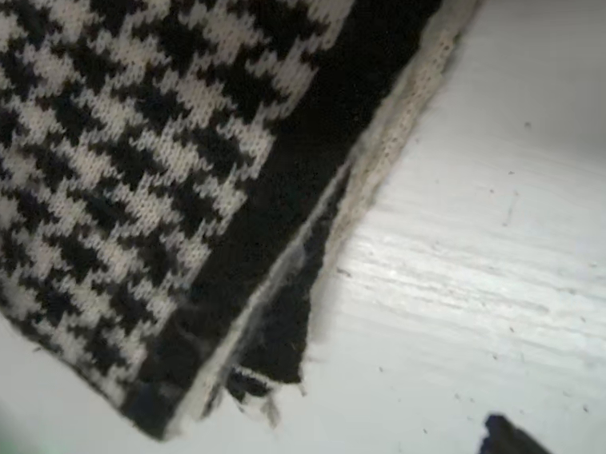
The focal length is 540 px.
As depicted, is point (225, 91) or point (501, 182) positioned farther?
point (501, 182)

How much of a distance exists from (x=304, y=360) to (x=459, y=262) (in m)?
0.068

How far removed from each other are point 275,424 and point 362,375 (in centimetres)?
4.6

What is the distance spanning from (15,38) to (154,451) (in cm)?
18.7

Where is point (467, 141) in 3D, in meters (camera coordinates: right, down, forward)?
(0.046, -0.024, 0.162)

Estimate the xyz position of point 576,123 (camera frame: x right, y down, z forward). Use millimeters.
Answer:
(70, -26, 151)

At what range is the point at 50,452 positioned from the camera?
298mm

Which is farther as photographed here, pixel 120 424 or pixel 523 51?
pixel 120 424

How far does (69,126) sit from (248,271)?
7.1cm

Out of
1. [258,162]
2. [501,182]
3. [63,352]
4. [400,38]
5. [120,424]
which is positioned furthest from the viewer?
[120,424]

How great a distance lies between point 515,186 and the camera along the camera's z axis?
0.162m

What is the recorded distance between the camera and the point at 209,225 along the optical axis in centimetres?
15.0

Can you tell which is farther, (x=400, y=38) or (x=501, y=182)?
(x=501, y=182)

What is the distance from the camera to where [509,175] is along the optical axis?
0.161 meters

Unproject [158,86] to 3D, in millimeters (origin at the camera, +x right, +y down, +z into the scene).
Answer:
(-40, -36, 142)

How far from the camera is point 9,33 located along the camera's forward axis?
0.513ft

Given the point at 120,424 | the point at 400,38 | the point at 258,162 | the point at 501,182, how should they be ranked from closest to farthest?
1. the point at 400,38
2. the point at 258,162
3. the point at 501,182
4. the point at 120,424

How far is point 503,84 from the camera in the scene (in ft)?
0.503

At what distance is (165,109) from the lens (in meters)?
0.143

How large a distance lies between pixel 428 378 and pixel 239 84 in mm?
114

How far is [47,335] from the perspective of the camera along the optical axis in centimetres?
18.9

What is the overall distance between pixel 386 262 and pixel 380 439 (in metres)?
0.064

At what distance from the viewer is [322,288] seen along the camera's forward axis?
19.7 cm
